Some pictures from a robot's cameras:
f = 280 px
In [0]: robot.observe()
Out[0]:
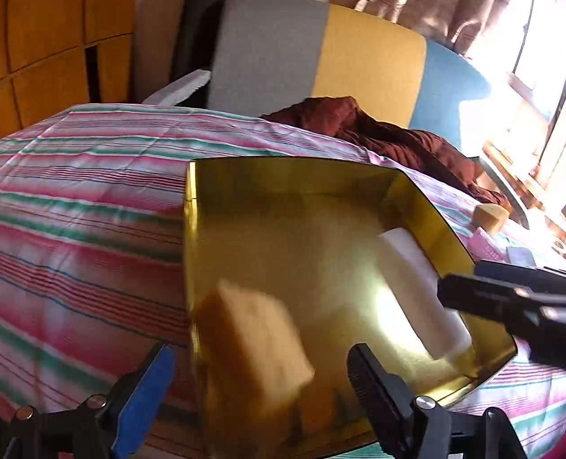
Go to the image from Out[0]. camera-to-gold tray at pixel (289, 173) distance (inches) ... 12.6
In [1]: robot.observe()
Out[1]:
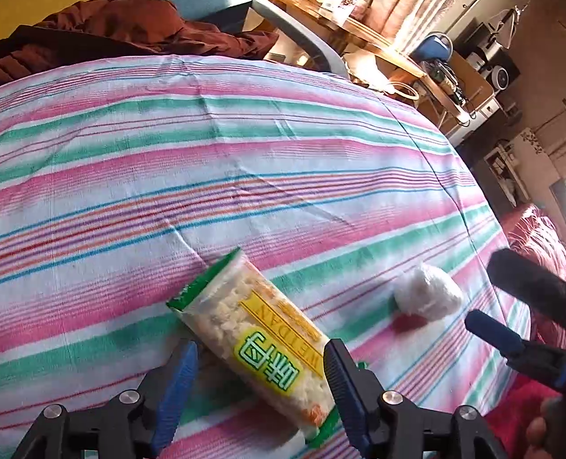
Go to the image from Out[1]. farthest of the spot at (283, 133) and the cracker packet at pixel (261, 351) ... spot at (283, 133)
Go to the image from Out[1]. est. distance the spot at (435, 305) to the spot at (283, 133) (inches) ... 7.8
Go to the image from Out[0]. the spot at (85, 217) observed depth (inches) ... 10.2
